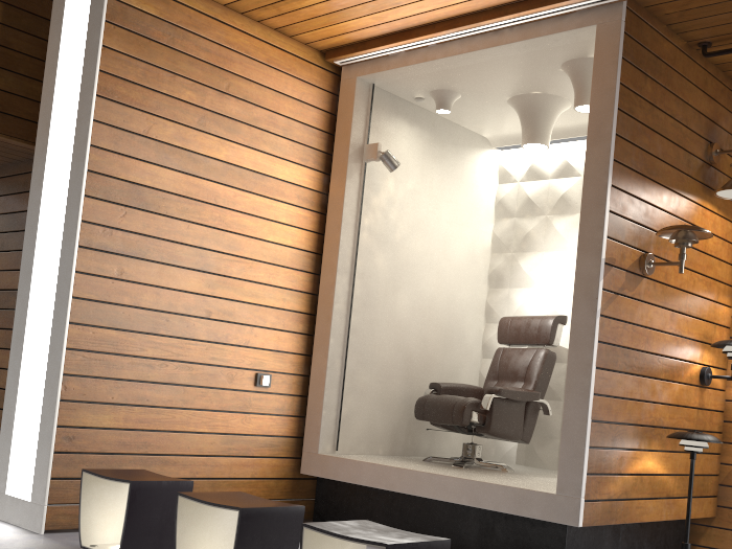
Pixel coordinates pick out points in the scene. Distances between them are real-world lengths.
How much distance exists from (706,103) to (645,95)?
795 mm

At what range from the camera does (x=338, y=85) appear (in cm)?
626

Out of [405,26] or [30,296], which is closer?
[30,296]

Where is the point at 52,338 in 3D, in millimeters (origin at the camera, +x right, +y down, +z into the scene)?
(-1639, 334, 4816)

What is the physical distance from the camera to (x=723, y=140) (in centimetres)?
584

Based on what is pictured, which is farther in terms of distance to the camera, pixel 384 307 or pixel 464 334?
pixel 464 334

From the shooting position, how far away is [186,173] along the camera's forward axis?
5.35 m

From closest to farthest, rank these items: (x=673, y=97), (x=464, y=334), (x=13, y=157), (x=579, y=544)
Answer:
(x=579, y=544) → (x=673, y=97) → (x=13, y=157) → (x=464, y=334)

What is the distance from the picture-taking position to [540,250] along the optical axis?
6.95 m

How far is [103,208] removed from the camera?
4928 millimetres

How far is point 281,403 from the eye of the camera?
19.2 feet

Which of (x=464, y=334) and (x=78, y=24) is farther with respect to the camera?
(x=464, y=334)

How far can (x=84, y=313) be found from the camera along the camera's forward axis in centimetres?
483

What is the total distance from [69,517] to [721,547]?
3931 mm

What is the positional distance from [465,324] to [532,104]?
5.70 feet

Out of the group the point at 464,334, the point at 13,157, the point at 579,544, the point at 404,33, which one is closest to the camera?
the point at 579,544

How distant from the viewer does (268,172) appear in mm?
5793

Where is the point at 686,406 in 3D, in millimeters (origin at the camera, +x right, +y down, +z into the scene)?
(1911, 787, 5508)

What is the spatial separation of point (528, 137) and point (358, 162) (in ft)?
3.74

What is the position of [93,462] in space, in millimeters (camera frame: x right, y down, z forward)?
(-1446, 998, 4843)

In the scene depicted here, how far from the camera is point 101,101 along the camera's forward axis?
494 cm

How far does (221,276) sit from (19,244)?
66.1 inches

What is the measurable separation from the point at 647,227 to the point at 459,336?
7.00ft
